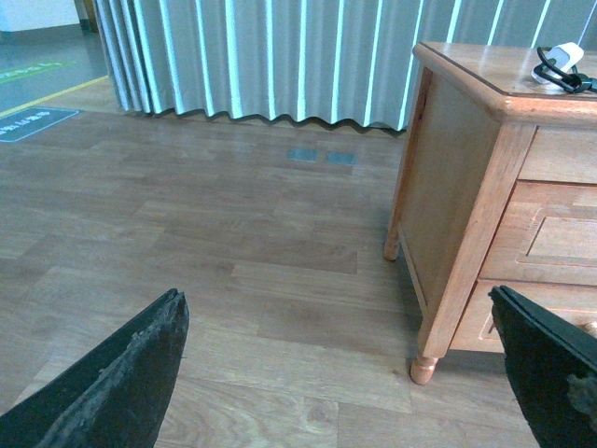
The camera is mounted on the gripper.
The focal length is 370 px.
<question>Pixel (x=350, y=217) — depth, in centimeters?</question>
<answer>Pixel (x=350, y=217) sits about 116.5 centimeters away.</answer>
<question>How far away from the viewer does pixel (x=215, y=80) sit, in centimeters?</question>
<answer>Maybe 182.5 centimeters.</answer>
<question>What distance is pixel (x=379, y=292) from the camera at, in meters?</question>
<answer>0.881 meters from the camera.</answer>
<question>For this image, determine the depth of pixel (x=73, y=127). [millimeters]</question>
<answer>About 1785 millimeters.</answer>
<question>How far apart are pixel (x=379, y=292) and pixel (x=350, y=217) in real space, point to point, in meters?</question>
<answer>Close to 0.340 meters.</answer>
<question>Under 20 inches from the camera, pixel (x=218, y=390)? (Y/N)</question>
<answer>N</answer>
